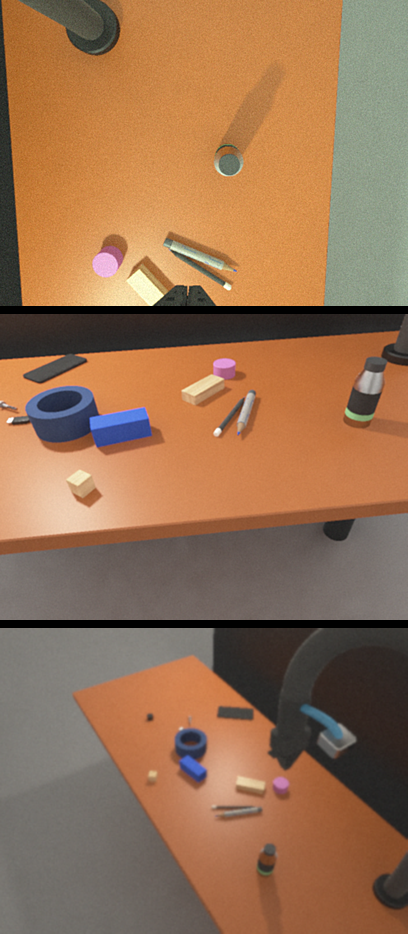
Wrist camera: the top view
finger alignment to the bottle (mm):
right: 38, up: 31
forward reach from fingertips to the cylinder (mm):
316
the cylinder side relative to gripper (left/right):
left
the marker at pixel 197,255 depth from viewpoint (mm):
501
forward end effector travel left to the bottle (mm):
237
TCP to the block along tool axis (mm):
316
